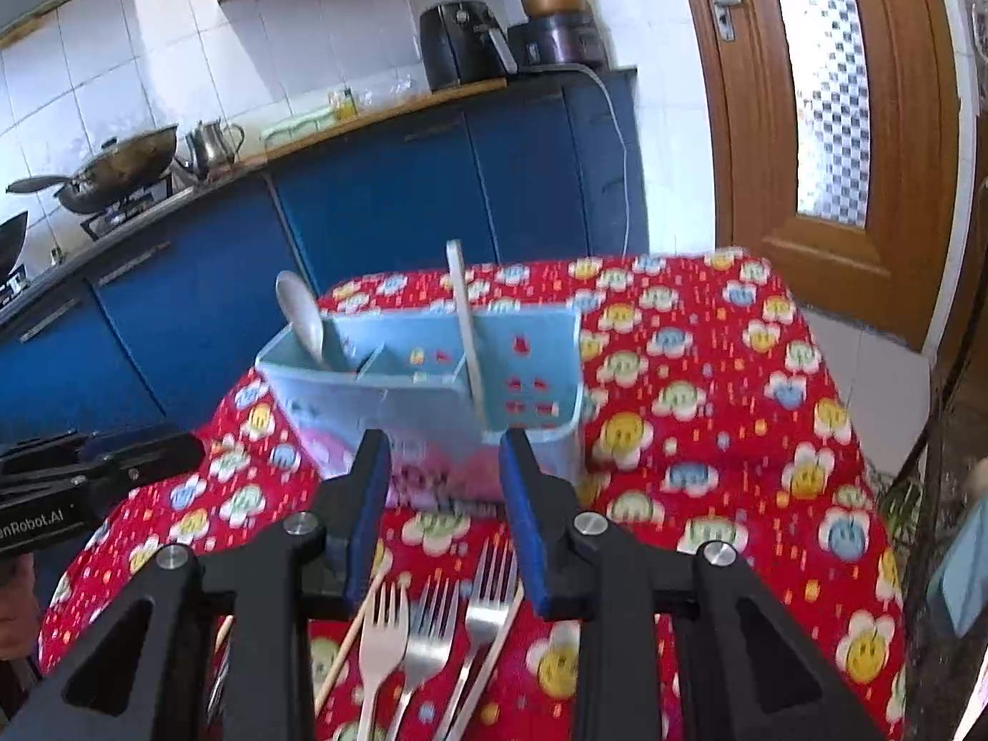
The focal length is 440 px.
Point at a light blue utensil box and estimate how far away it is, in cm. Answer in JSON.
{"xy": [406, 388], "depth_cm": 20.8}
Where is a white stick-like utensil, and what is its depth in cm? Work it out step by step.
Location: (466, 322)
Opposite edges: (452, 240), (482, 429)
Apparent size = sqrt((482 - 452)^2 + (429 - 240)^2) = 191 px
True size: about 10.3 cm
Distance from the camera = focal length * true size / apparent size = 440 * 10.3 / 191 = 23.7 cm
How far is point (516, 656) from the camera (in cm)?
16.7
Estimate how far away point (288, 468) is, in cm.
34.1
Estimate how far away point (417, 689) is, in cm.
16.2
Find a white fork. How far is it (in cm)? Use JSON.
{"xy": [387, 626], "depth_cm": 19.6}
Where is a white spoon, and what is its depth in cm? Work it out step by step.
Location: (295, 300)
Opposite edges: (280, 273), (322, 347)
Apparent size = sqrt((322 - 280)^2 + (347 - 273)^2) = 85 px
True size: about 5.8 cm
Distance from the camera = focal length * true size / apparent size = 440 * 5.8 / 85 = 30.0 cm
